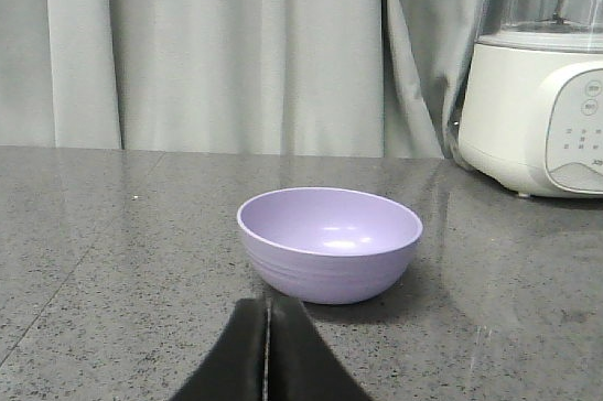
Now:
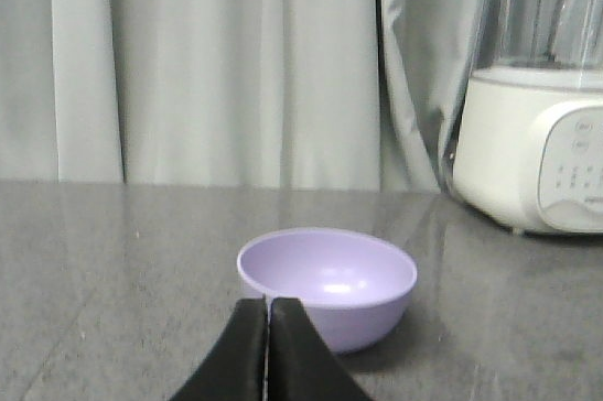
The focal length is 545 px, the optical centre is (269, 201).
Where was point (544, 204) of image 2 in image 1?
[551, 167]
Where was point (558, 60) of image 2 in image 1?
[567, 22]
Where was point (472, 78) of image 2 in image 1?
[478, 43]
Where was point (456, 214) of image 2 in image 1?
[461, 179]
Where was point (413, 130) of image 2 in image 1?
[417, 97]
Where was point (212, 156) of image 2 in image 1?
[212, 123]
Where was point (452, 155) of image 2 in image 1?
[457, 122]
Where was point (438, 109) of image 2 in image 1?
[442, 75]
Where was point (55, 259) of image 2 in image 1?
[52, 218]
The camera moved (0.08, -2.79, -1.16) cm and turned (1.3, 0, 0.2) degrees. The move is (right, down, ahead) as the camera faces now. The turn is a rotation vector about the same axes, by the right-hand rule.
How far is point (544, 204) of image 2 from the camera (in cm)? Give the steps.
Match in image 1: (551, 167)
Lens distortion: small
Without the rotation = (551, 167) rotated by (-1.3, 0, -0.2) degrees = (551, 178)
Disparity in y = 178 - 204 = -26 px
Pixels from centre = 178 - 201 = -23 px
Depth = (focal length * move down - pixels from centre * move ahead) / disparity = (545 * (-2.79) - (-23) * (-1.16)) / (-26) = (-1520.55 - 26.68) / (-26) = -1547.23 / (-26) = 59.5 cm
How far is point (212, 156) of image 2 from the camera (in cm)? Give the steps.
Match in image 1: (212, 123)
Lens distortion: small
Without the rotation = (212, 123) rotated by (-1.3, 0, -0.2) degrees = (212, 136)
Disparity in y = 136 - 156 = -20 px
Pixels from centre = 136 - 201 = -65 px
Depth = (focal length * move down - pixels from centre * move ahead) / disparity = (545 * (-2.79) - (-65) * (-1.16)) / (-20) = (-1520.55 - 75.4) / (-20) = -1595.95 / (-20) = 79.8 cm
